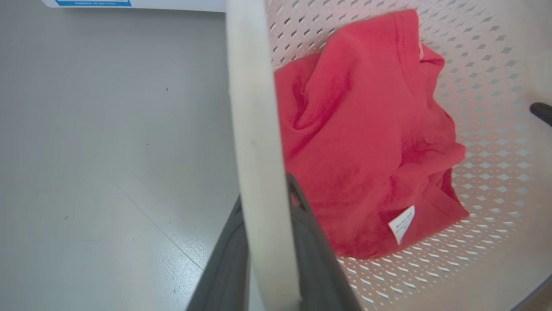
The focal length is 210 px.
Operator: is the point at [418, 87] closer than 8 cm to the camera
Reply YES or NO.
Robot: NO
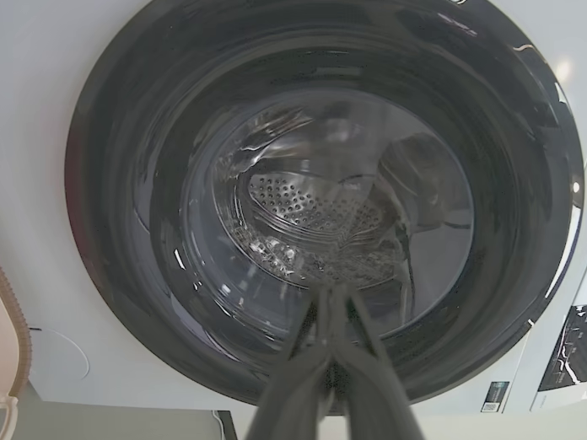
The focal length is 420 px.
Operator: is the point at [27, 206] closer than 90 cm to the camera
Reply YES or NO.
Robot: YES
